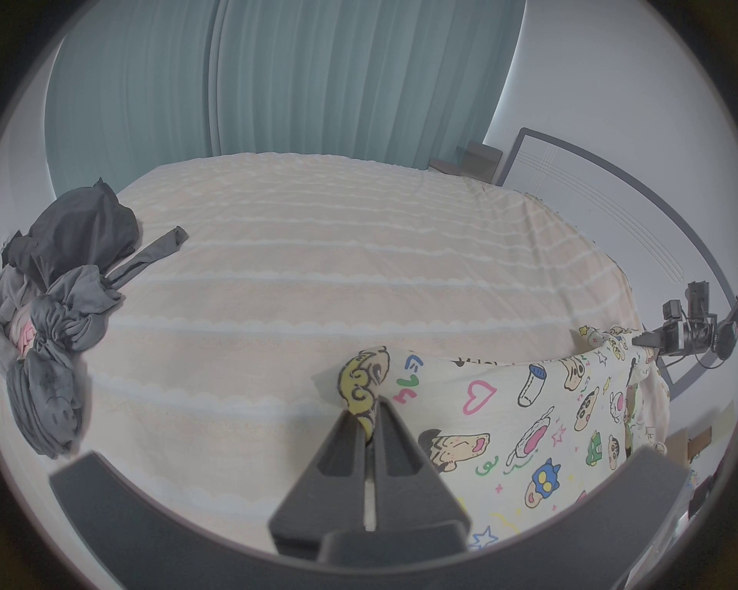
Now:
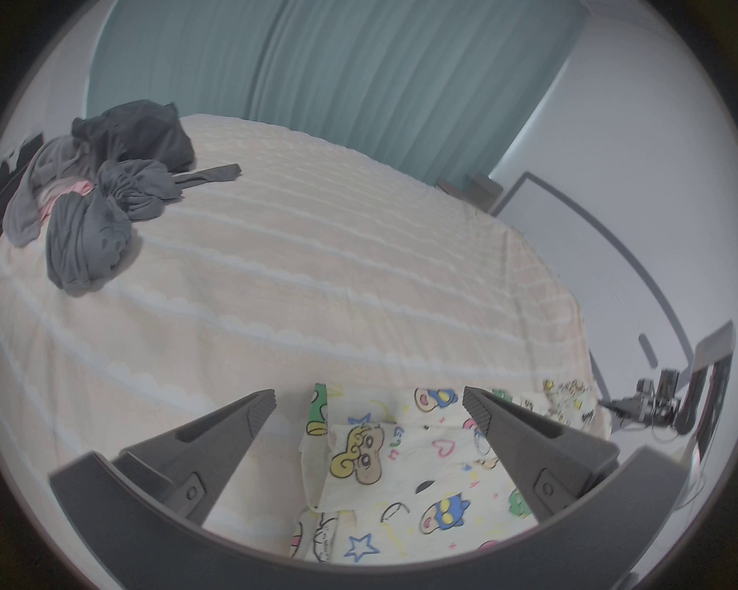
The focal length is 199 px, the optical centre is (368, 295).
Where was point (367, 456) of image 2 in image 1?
moved
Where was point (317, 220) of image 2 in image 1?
[283, 279]
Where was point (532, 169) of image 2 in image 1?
[528, 125]
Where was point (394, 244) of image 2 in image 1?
[398, 278]
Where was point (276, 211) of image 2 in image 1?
[226, 285]
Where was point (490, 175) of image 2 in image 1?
[484, 141]
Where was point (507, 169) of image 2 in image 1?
[500, 131]
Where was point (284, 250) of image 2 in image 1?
[238, 357]
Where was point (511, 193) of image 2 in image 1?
[512, 154]
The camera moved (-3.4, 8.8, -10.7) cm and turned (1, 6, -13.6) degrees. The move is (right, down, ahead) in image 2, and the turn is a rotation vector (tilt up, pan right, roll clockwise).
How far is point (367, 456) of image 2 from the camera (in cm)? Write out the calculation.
Match in image 1: it moved, so can't triangulate
Estimated depth: about 11.1 cm
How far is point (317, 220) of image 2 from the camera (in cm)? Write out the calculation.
Match in image 1: (283, 279)
Lens distortion: small
With the camera's turn undone = (283, 279) rotated by (-1, -6, 13.6) degrees = (264, 259)
Disparity in x = 264 - 317 = -53 px
Pixels from centre = 264 - 368 = -104 px
Depth = (focal length * move right - pixels from centre * move ahead) / disparity = (199 * (-3.4) - (-104) * (-10.7)) / (-53) = (-676.6 - 1112.8) / (-53) = -1789.4 / (-53) = 33.8 cm
